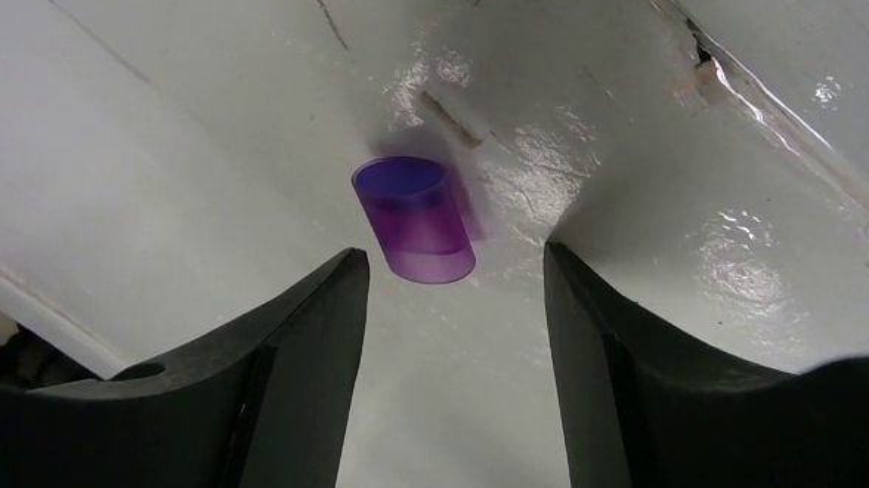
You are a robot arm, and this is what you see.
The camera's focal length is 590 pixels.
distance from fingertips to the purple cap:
2.0 centimetres
